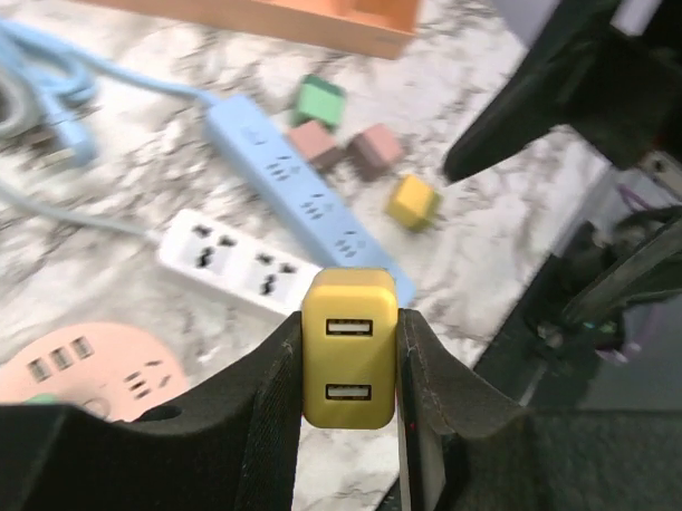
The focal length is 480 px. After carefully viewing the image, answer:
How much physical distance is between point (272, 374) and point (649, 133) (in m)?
0.189

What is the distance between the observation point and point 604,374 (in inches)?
20.93

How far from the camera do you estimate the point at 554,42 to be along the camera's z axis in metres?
0.181

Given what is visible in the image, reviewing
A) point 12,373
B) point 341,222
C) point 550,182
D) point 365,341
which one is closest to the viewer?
point 365,341

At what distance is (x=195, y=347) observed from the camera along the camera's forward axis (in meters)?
0.359

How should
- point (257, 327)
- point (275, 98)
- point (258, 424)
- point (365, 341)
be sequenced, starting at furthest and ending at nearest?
point (275, 98)
point (257, 327)
point (365, 341)
point (258, 424)

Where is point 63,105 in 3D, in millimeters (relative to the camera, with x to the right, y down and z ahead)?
(-193, -104, 350)

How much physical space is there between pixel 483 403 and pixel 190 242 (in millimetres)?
306

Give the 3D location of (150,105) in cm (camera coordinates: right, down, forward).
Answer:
(-15.5, -12.2, 40.6)

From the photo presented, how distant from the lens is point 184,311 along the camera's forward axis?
0.364 m

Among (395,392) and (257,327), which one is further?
(257,327)

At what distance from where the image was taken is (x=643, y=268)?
0.153 meters

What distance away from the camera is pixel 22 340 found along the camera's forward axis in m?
0.317

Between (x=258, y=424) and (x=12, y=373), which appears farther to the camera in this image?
(x=12, y=373)

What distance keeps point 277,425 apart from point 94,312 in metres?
0.291

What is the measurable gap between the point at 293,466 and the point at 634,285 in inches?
5.22

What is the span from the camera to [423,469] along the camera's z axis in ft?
0.238

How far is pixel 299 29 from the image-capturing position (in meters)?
0.481

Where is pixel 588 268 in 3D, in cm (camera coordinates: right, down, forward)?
(27.3, 1.4, 51.2)

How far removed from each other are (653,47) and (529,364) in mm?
370

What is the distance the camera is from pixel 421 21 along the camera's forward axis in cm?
60.0

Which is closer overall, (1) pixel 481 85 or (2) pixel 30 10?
(2) pixel 30 10

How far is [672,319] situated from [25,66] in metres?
0.755
